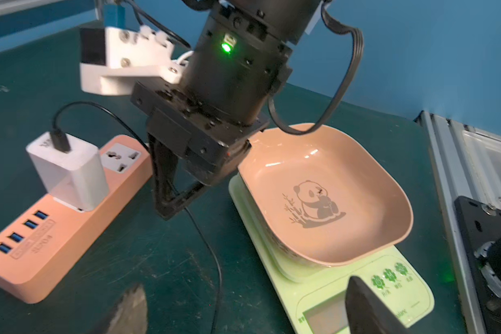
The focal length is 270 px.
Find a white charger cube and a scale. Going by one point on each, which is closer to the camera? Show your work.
White charger cube: at (70, 172), depth ≈ 20.0 cm
Scale: at (310, 288), depth ≈ 22.0 cm
Depths: 20.0 < 22.0
Closer: white charger cube
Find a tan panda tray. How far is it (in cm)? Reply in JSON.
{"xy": [334, 207], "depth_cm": 26.2}
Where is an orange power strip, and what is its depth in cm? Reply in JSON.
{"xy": [29, 256], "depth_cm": 19.5}
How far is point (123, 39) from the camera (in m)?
0.167
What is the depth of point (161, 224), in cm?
26.2
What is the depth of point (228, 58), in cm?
14.0
